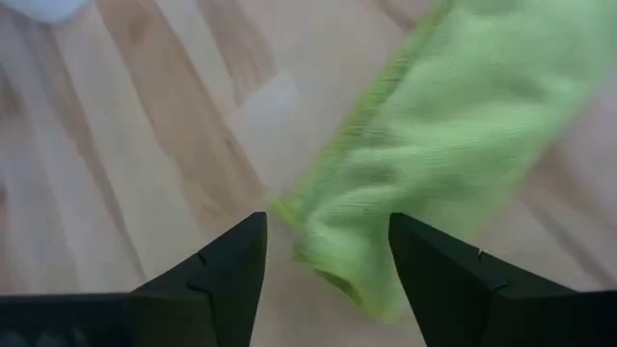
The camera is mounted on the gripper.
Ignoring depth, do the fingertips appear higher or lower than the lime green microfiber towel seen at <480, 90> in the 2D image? Lower.
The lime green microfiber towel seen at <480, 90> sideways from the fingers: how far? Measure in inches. 2.3 inches right.
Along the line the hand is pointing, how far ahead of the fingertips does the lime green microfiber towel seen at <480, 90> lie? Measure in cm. Roughly 3.3 centimeters.
